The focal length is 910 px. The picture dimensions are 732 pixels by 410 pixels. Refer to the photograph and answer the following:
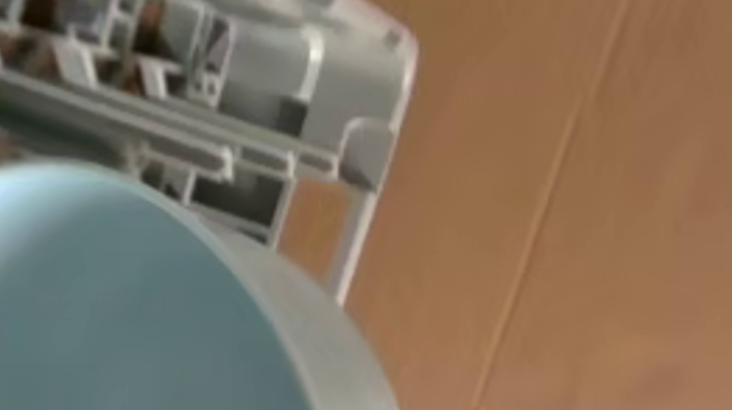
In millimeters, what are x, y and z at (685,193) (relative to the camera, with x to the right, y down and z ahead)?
(167, -6, 474)

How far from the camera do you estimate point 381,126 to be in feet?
1.330

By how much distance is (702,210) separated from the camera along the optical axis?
47.2 cm

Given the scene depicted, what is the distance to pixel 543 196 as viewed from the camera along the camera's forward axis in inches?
19.45

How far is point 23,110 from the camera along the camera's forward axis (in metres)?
0.212

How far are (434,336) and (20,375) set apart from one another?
13.48 inches

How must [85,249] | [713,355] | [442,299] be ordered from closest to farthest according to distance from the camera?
1. [85,249]
2. [713,355]
3. [442,299]

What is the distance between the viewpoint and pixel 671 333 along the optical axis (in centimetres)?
47.7

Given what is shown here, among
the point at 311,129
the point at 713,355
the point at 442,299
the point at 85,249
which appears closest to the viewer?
the point at 85,249

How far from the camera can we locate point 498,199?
501 millimetres

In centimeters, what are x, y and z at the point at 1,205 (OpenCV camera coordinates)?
(-6.7, 0.0, 16.7)

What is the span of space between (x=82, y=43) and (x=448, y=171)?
0.819 feet

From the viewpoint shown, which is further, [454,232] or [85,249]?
[454,232]

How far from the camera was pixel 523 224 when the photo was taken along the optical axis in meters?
0.497

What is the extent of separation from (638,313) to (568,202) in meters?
0.070

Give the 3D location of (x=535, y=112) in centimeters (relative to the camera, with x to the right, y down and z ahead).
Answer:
(9.2, -5.0, 49.5)

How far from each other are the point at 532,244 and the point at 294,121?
6.30 inches

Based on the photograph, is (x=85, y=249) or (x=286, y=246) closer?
(x=85, y=249)

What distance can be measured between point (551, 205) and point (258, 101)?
0.175 metres

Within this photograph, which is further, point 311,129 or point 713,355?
point 713,355

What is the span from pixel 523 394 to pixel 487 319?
46mm

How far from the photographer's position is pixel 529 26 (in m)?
0.495

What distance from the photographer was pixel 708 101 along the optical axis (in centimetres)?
47.1
